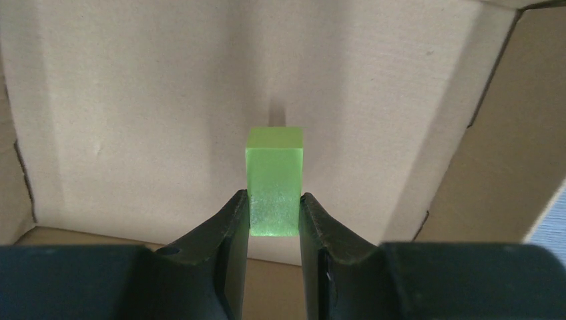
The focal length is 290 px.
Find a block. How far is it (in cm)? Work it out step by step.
Pixel: (273, 180)
Opposite edges: (274, 127), (274, 237)
Size in the image = 237 - 127 = 110 px
Actual size ~ 5.4 cm
Depth = focal length * actual size / size in the image = 290 * 5.4 / 110 = 14.2 cm
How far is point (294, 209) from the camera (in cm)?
13.6
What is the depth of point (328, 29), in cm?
14.3
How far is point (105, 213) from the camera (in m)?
0.186
